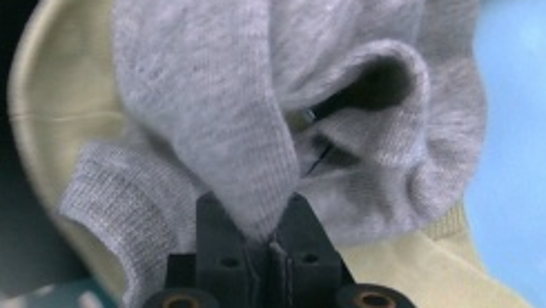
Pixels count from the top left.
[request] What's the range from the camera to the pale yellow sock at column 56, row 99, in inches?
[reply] 4.8 inches
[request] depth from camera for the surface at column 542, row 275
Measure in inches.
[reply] 6.4 inches
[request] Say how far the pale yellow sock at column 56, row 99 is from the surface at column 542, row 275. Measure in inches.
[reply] 6.1 inches
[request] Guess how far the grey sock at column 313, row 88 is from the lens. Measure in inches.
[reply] 3.6 inches
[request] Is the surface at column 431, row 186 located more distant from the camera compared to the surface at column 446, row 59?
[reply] no
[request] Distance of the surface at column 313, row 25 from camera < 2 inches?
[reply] no
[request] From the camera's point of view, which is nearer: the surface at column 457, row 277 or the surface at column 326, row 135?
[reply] the surface at column 326, row 135
